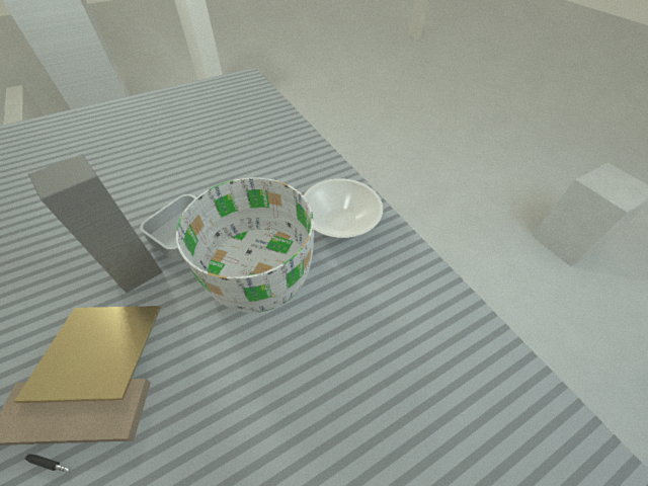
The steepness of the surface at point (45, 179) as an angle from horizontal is 0 deg.
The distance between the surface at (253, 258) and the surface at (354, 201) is 18 cm.
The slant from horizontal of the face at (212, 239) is 80 deg.
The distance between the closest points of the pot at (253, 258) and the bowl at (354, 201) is 1 cm.
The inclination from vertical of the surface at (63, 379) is 82 deg.
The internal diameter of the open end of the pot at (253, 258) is 15 cm.
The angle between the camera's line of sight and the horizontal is 51 deg.
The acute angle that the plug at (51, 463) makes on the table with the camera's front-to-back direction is 77 deg.
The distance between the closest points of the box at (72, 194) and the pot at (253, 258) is 5 cm.
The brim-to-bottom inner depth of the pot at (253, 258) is 9 cm.
